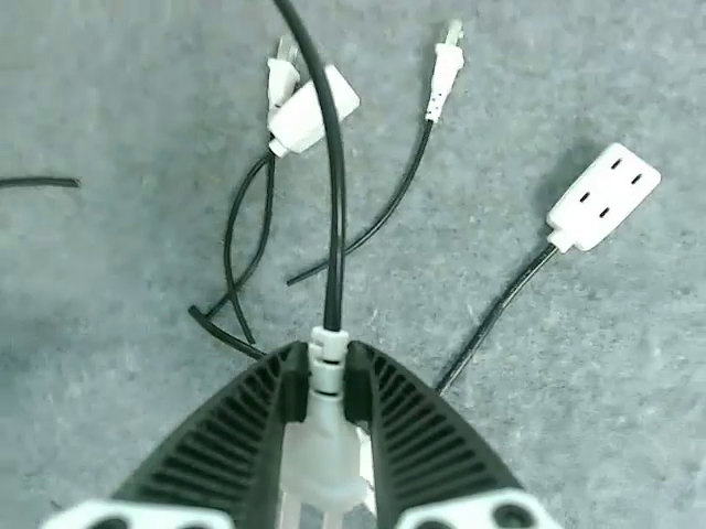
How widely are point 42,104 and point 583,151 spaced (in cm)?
34.9

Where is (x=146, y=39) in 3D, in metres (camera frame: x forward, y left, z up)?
(0.328, 0.144, 0.149)

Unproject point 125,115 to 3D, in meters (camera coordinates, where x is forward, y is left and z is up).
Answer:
(0.326, 0.157, 0.098)

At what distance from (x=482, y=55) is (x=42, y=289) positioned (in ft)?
1.022

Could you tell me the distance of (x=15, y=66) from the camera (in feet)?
1.145

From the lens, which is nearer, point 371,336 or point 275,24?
point 371,336

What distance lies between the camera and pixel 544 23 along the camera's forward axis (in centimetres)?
27.9

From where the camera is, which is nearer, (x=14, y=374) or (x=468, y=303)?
(x=468, y=303)

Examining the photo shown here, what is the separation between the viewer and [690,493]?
0.239 m

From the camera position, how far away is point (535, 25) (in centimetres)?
27.9

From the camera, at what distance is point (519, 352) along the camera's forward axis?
262mm

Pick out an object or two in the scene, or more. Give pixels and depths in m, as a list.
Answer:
- white two-prong plug [321, 442]: 0.124 m
- white rectangular outlet socket [606, 197]: 0.244 m

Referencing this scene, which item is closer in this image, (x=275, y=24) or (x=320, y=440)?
(x=320, y=440)

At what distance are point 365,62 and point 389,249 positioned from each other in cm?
11.4

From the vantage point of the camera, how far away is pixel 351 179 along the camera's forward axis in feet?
0.954

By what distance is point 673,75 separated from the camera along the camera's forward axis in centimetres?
26.2

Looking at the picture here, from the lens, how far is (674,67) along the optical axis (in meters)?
0.262

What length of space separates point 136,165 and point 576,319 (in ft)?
0.915
